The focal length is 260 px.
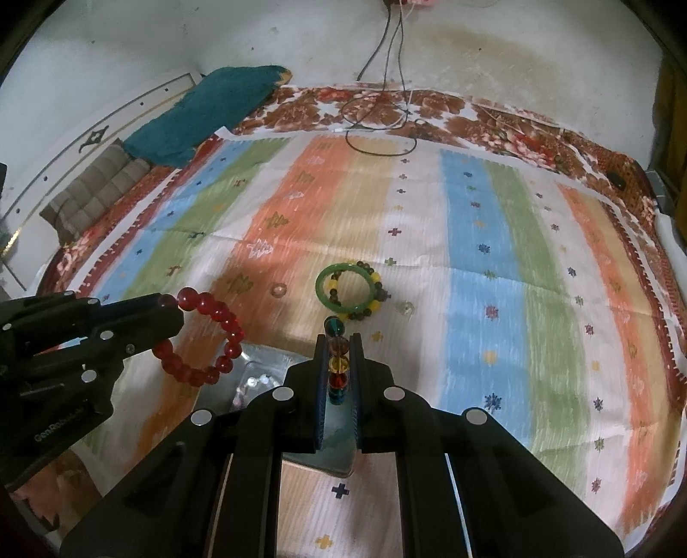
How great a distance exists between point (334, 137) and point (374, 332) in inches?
20.57

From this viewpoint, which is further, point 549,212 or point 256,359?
point 549,212

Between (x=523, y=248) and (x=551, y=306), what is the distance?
0.366 feet

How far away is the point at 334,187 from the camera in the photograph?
469 mm

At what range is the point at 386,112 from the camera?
684mm

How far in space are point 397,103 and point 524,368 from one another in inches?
32.61

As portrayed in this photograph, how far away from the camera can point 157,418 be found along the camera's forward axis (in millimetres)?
220

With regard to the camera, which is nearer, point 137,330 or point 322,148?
point 137,330

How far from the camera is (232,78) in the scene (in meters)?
0.712

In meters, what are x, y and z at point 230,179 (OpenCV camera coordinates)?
(-0.248, -0.225, 0.518)

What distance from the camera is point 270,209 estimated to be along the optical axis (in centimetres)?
43.7

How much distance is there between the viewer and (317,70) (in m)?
0.773

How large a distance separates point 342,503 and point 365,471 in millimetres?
39

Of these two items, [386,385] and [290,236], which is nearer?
[386,385]

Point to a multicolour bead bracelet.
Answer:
[337,365]

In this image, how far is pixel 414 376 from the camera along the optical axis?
0.842 ft

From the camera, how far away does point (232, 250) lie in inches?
14.92

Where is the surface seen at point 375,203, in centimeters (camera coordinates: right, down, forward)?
(5.5, -13.2, 43.4)
